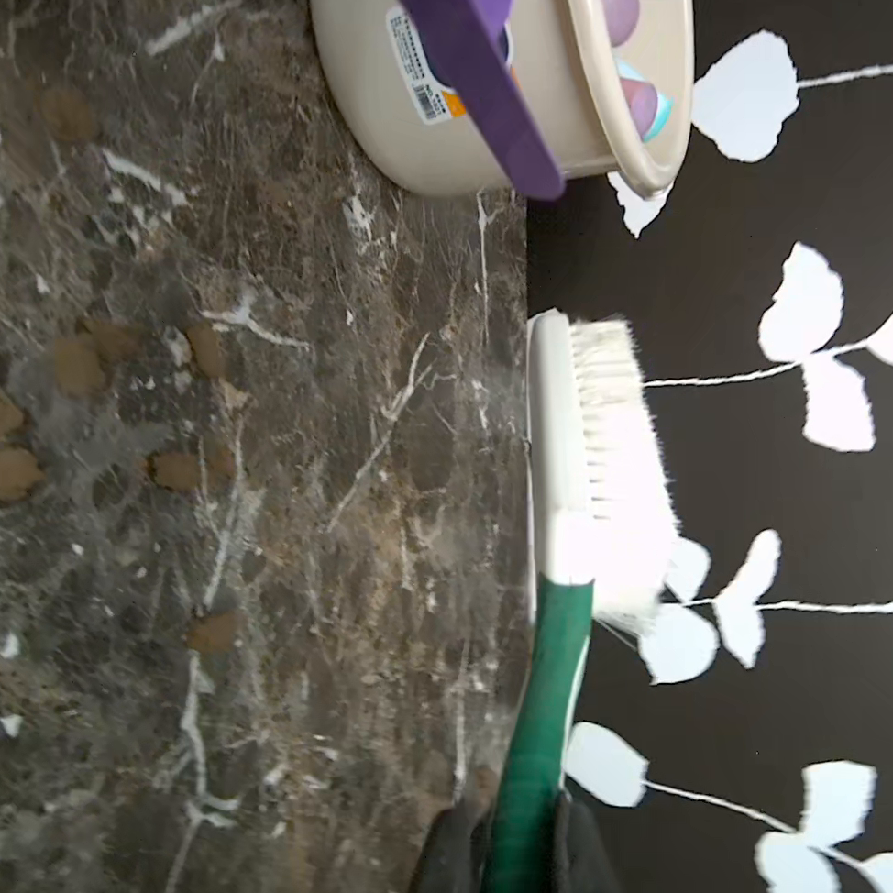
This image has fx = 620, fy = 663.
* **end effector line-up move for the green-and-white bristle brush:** 0.019 m to the right; 0.028 m up
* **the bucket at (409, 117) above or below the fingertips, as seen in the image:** above
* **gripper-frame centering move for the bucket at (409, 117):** 0.055 m to the left; 0.103 m up
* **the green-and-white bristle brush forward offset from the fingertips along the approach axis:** 0.042 m
